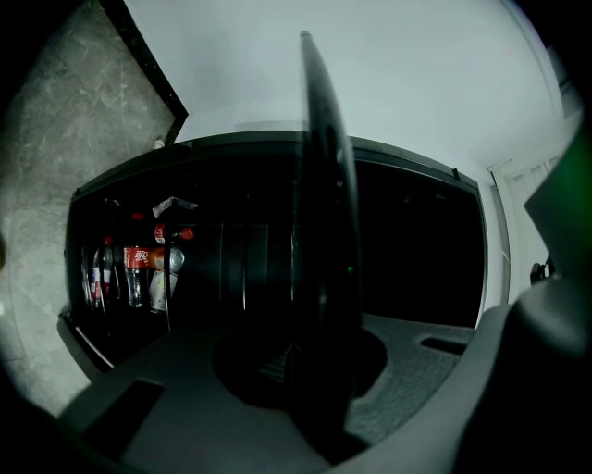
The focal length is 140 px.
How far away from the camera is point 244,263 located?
0.388m

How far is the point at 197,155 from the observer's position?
0.123 metres

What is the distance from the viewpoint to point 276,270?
38.8 centimetres

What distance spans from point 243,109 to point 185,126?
309mm

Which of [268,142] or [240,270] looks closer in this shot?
[268,142]

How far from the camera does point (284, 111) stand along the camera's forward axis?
0.507m

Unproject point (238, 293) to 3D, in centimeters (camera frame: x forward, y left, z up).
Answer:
(37.6, 16.8, -17.1)

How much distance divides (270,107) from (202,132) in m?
0.332

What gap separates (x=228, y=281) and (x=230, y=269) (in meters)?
0.037

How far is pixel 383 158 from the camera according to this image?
0.428 feet

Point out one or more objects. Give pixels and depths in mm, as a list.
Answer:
- shelf (259, 264): 388 mm

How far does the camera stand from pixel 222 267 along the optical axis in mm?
381

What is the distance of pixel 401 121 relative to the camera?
1.710 ft

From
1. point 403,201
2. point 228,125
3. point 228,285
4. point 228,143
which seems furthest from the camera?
point 228,125

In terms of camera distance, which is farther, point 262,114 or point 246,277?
point 262,114

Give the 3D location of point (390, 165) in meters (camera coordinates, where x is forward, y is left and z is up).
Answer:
(0.131, -0.108, 0.079)

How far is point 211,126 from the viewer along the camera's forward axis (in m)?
0.487

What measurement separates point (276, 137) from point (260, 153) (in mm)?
24
